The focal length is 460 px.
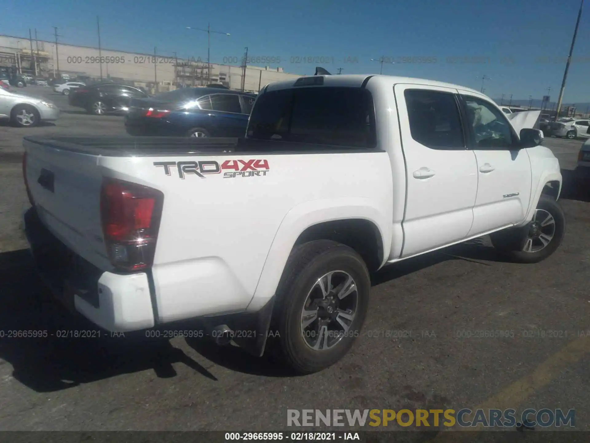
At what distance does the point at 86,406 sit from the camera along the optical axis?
2.64m

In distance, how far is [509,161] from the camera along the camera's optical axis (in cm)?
449

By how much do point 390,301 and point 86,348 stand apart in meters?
2.57

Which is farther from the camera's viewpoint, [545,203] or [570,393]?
[545,203]

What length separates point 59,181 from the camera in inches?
104

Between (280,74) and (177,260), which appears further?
(280,74)

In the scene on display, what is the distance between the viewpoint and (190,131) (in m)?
11.6

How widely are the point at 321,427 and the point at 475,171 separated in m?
2.56

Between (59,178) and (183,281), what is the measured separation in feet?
3.35

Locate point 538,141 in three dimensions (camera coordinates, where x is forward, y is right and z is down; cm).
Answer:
(457, 241, -79)

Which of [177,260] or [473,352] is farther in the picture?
[473,352]

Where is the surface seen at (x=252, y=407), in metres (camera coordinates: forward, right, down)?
(2.73, -0.25, 1.09)

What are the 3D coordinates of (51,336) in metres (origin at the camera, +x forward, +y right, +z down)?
(3.36, -1.77, 0.83)

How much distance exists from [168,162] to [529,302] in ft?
12.3

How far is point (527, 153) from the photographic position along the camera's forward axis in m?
4.80

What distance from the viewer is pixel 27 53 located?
7388 cm

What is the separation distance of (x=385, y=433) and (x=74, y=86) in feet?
160

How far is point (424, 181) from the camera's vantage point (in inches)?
139

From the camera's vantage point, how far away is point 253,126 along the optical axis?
4.55 m

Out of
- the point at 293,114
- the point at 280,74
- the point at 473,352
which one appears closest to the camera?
the point at 473,352

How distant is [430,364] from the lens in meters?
3.27

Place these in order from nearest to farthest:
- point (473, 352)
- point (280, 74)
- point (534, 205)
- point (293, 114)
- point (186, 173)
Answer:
point (186, 173) → point (473, 352) → point (293, 114) → point (534, 205) → point (280, 74)

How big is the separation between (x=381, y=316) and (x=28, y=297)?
3.01 m
